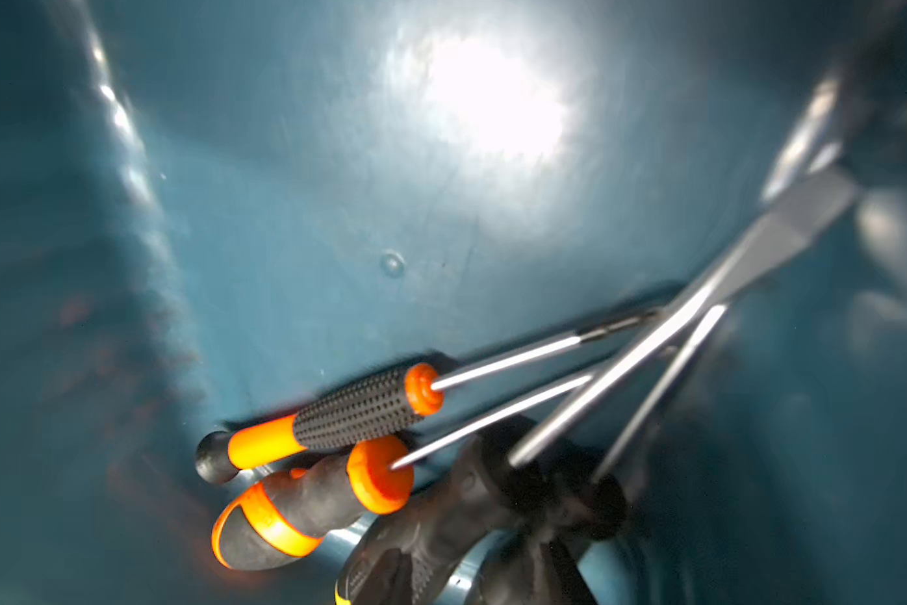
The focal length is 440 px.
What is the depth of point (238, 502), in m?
0.135
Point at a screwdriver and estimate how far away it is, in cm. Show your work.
Position in the image: (273, 525)
Endpoints: (295, 470), (326, 533)
Span in pixels = √((326 - 295)² + (533 - 470)²) = 70 px
True span ≈ 1.9 cm
Distance = focal length × true span / span in pixels = 440 × 1.9 / 70 = 11.9 cm
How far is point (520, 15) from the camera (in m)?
0.063
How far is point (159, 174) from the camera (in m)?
0.092
